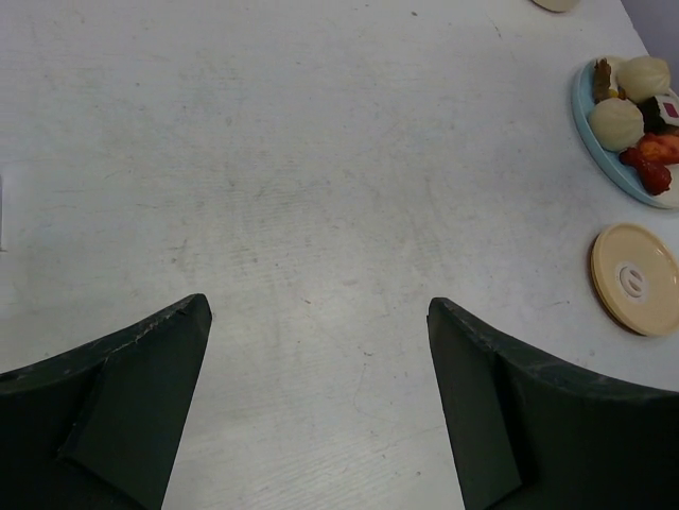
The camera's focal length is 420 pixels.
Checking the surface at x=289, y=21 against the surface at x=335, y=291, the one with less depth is the surface at x=335, y=291.
